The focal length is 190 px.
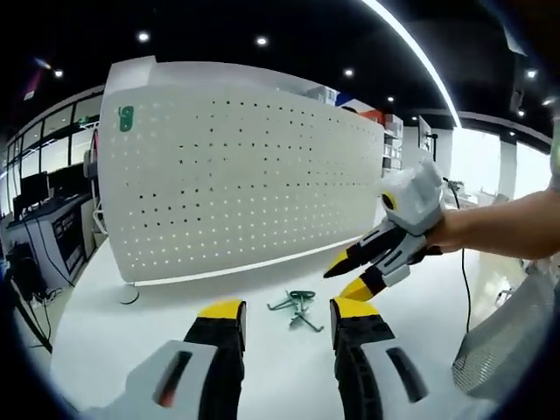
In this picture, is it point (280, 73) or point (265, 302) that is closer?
point (265, 302)

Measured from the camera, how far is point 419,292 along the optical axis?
28.9cm

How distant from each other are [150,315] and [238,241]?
228mm

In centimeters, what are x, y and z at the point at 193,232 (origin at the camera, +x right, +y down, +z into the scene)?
(-16.5, 3.3, 30.7)

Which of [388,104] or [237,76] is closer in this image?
[237,76]

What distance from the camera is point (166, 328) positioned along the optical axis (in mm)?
199

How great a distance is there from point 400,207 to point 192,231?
0.323 metres

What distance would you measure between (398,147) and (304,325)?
5101 millimetres

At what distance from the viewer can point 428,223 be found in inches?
6.30

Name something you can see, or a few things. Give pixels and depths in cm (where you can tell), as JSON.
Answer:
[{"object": "white perforated mounting plate", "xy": [236, 183], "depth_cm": 32.2}, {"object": "cable", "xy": [466, 285]}, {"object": "small green wire hook assembly", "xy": [297, 307]}]

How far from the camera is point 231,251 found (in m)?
0.355

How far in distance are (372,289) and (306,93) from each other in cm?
332.2

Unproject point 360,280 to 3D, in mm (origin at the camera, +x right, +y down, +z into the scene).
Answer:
(87, 77, 192)

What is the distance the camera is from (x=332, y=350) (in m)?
0.196

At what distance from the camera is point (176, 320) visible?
0.721ft

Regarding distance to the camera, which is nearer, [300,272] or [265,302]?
[265,302]

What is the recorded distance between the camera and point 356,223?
53.1cm

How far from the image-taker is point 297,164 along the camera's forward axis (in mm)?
372
